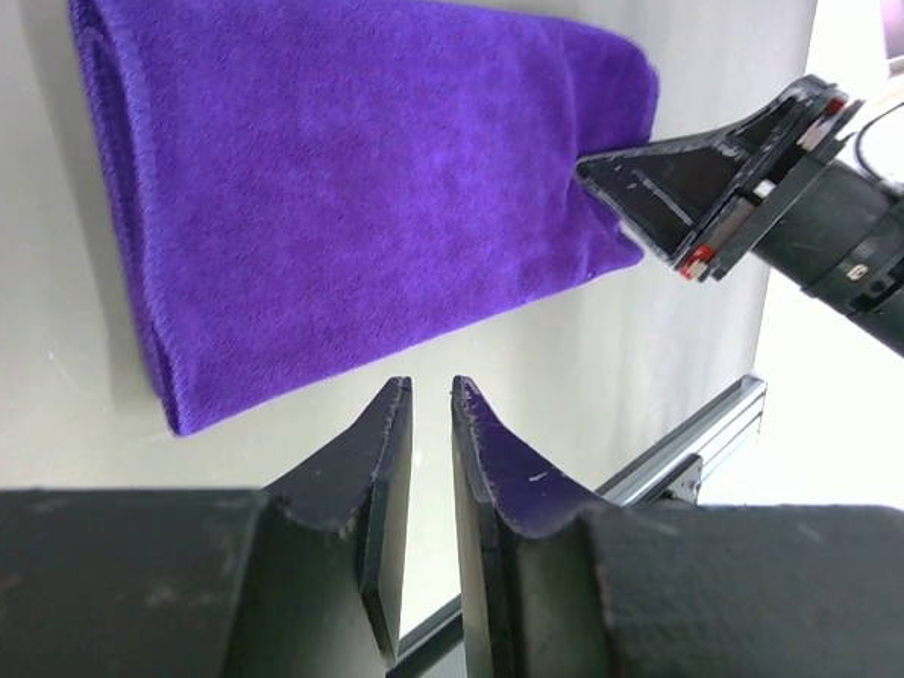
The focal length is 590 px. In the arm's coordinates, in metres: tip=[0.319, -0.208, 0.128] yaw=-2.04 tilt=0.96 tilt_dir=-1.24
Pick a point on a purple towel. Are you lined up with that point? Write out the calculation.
Purple towel: at (339, 166)
Going straight down, the gripper lands at: (249, 323)
Error right in the picture ≈ 0.039 m
Error up in the picture ≈ 0.055 m
Picture right, in the arm's axes = (cos(yaw), sin(yaw)) = (cos(-2.04), sin(-2.04)) = (-0.452, -0.892)
Picture up, in the arm's axes = (-sin(yaw), cos(yaw)) = (0.892, -0.452)
Move = error right * picture right + error up * picture up = 0.039 * (-0.452, -0.892) + 0.055 * (0.892, -0.452) = (0.031, -0.060) m
New position = tip + move = (0.319, -0.208) + (0.031, -0.060) = (0.350, -0.268) m
Distance to move = sqrt(0.031^2 + (-0.060)^2) = 0.068 m
Lined up (within 0.02 m)? 0.068 >= 0.02, so no
